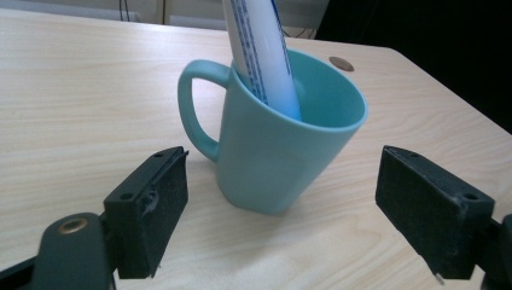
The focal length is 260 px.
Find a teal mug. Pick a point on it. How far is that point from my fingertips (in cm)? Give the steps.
Where the fingertips would meet: at (278, 162), depth ≈ 11.4 cm
Teal mug: at (272, 151), depth ≈ 14.6 cm
Ahead = object depth - fingertip depth = 14.6 - 11.4 = 3.2 cm
Right of the fingertips ≈ -0.1 cm
Down from the fingertips ≈ -0.4 cm
Straight-line distance = √(ahead² + right² + down²) = √(3.2² + (-0.1)² + (-0.4)²) = 3.2 cm
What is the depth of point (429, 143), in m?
0.36
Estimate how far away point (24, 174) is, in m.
0.17
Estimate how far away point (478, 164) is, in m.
0.37
